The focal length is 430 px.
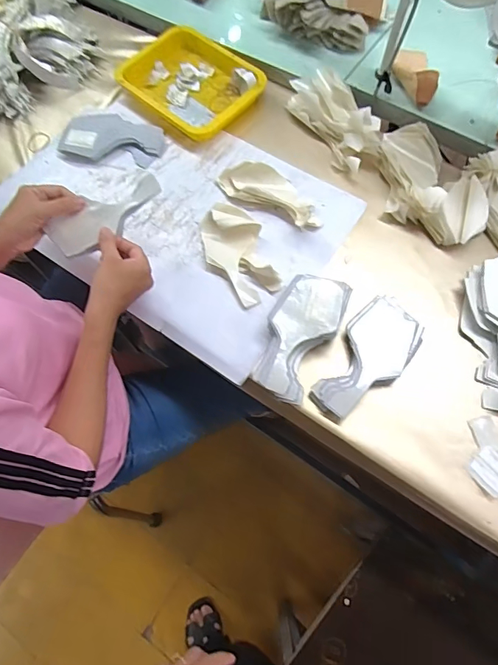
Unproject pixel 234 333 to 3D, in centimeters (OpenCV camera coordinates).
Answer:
(-2.2, 0.2, 67.6)

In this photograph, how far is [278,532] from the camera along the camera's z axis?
48.37 inches

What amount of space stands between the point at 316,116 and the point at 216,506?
1.023 m

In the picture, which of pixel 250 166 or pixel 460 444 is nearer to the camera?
pixel 460 444

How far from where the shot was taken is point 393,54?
0.758 metres

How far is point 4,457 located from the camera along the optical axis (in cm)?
39.2

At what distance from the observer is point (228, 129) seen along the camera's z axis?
32.66 inches

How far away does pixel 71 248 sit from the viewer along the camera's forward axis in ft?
2.180

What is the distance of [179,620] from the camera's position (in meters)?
1.131

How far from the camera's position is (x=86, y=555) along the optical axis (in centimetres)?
121.5

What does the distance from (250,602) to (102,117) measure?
1200mm

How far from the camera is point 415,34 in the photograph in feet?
2.808

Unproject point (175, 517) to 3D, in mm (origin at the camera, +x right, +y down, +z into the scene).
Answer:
(-209, 527, 1238)

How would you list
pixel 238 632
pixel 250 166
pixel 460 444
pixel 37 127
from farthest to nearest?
pixel 238 632
pixel 37 127
pixel 250 166
pixel 460 444

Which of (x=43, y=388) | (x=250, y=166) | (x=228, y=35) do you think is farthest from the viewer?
(x=228, y=35)

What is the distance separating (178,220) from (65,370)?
0.321 meters

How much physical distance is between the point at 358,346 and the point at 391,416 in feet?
0.364

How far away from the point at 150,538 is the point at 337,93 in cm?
118.1

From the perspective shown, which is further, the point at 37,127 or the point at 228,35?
the point at 228,35

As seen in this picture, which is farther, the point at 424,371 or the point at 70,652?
the point at 70,652

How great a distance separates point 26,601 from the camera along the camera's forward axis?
3.920 feet

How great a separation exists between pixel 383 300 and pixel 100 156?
57.2 centimetres

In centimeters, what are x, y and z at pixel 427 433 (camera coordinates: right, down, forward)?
(25.1, 14.1, 61.2)
